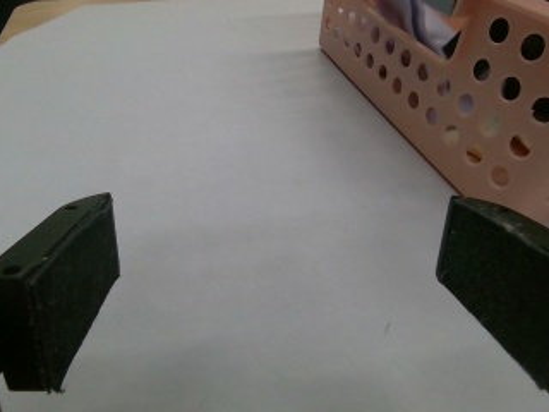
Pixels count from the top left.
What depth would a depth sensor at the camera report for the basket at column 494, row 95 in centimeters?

Roughly 17 cm from the viewpoint.

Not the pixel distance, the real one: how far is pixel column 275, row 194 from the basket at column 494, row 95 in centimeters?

About 11 cm, straight-line.

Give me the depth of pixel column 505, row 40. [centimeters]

Its depth is about 16 cm.

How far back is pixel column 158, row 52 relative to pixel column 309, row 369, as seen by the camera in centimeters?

That's about 15 cm.

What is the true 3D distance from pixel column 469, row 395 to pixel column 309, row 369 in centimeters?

Somewhere around 5 cm.

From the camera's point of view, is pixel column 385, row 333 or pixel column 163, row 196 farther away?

That would be pixel column 163, row 196.

